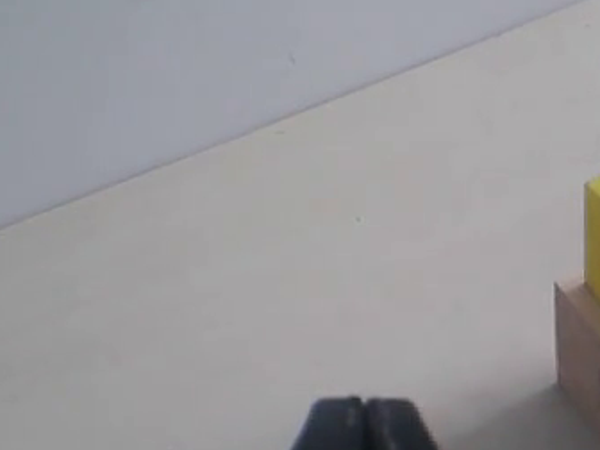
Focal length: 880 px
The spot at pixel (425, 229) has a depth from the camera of 532mm.
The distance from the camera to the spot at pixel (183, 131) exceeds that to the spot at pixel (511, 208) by 91mm.
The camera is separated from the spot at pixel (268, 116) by 636mm.
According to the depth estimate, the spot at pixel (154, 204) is 602mm from the camera.
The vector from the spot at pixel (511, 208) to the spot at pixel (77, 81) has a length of 284mm.
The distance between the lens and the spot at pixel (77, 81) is 570mm.
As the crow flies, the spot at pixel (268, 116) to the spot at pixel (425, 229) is 165mm.
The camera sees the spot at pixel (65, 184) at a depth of 615mm.
